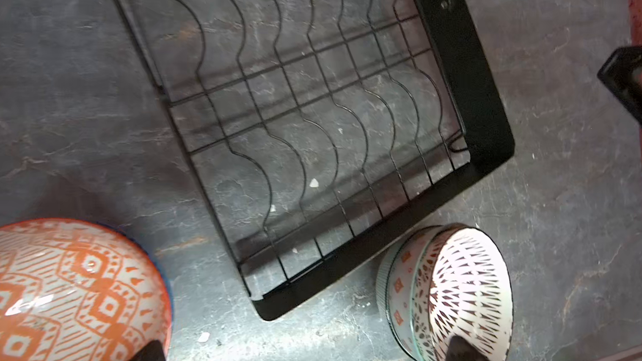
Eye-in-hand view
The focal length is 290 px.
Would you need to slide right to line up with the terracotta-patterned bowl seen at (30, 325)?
no

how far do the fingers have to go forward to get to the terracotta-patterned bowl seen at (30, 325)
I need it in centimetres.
6.5

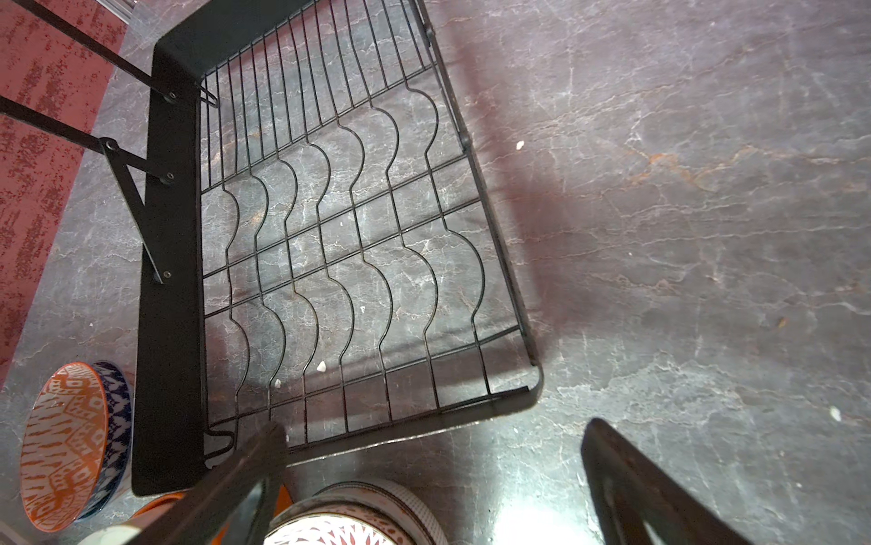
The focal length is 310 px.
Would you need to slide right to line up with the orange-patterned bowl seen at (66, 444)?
no

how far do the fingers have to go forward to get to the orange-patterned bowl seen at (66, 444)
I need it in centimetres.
8.2

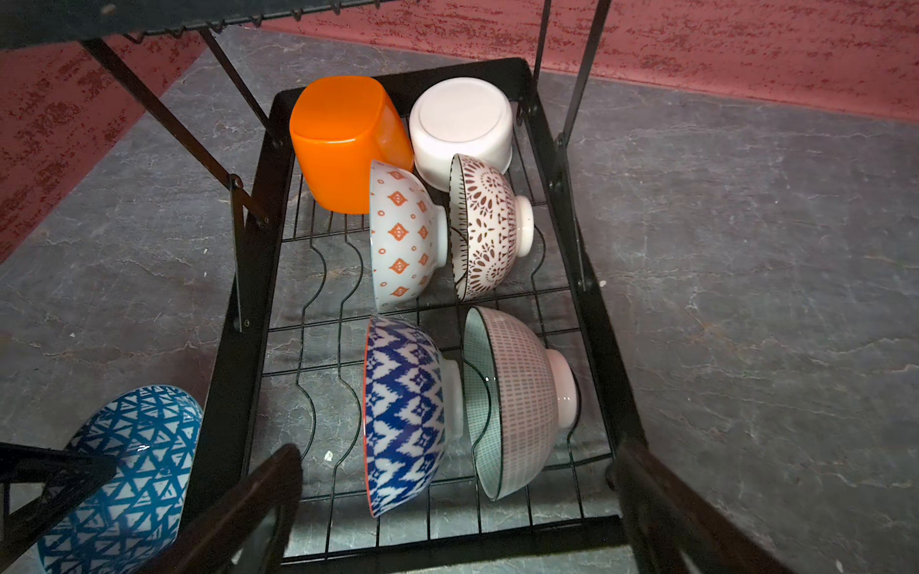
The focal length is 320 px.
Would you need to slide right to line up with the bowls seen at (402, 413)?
no

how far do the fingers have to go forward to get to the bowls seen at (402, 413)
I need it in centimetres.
6.1

